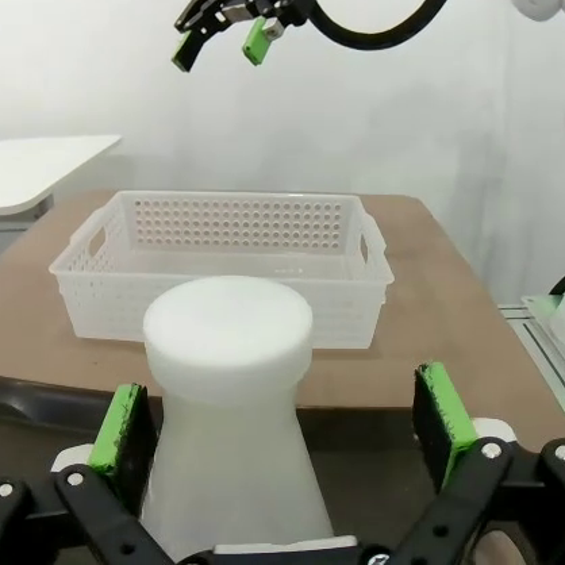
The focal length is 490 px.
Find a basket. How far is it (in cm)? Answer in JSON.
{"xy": [149, 241], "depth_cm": 58.6}
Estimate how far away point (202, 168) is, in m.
1.392
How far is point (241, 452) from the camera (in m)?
0.123
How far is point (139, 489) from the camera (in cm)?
11.2
